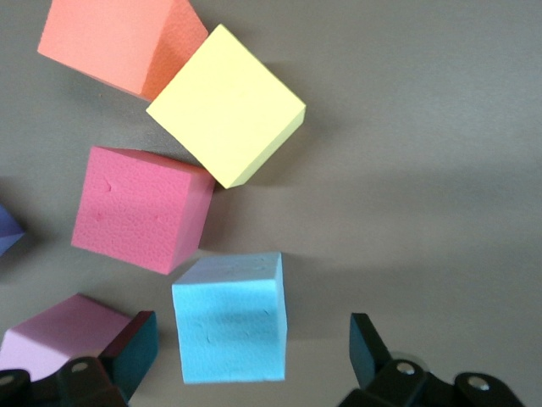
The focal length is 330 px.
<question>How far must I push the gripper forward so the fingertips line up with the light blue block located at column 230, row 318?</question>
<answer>Only counting the approach direction, the light blue block located at column 230, row 318 is forward of the fingertip plane by 0.7 inches.</answer>
